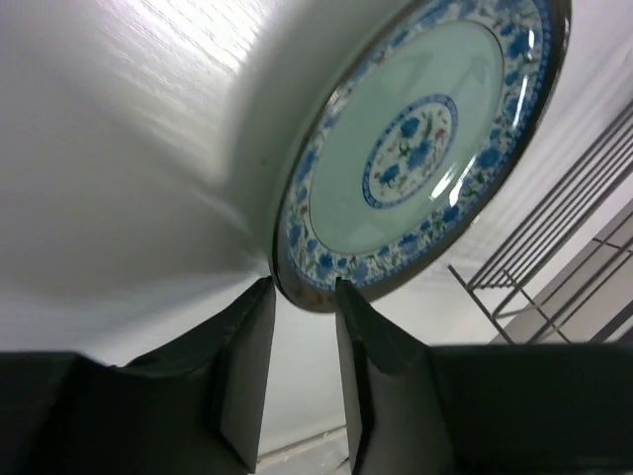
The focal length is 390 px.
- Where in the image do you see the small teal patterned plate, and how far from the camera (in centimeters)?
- (415,159), 16.7 cm
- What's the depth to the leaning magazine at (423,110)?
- Not in frame.
